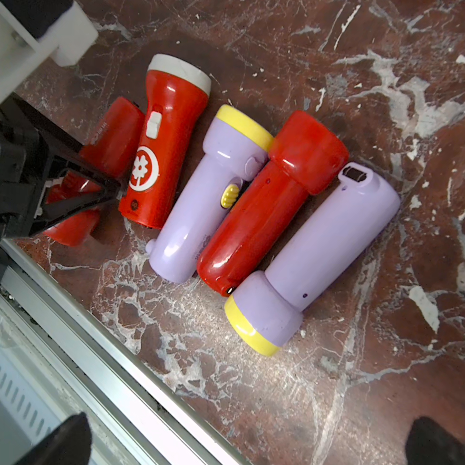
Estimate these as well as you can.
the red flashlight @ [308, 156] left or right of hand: right
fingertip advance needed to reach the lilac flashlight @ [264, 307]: 94 mm
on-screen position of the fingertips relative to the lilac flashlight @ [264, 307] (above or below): below
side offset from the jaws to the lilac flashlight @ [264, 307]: right by 10 mm
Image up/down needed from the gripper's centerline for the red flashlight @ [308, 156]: up
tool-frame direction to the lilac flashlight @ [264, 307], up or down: down
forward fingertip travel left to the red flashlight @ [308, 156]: 131 mm
